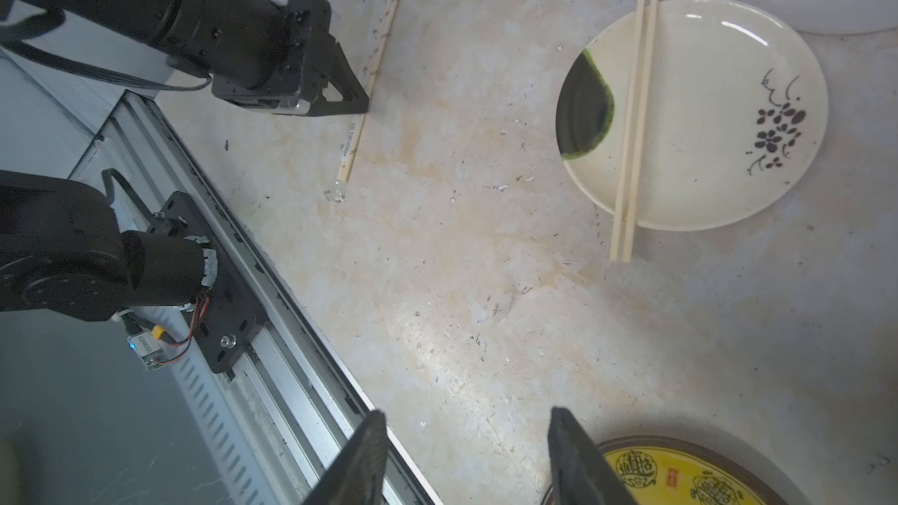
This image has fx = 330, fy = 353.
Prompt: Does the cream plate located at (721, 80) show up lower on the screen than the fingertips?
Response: No.

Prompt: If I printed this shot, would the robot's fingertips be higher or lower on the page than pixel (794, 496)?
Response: The robot's fingertips are higher in the shot.

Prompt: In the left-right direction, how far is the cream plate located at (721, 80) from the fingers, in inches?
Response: My estimate is 6.4 in to the right.

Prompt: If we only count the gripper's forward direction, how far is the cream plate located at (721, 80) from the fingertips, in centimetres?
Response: About 17.4 cm along the axis.

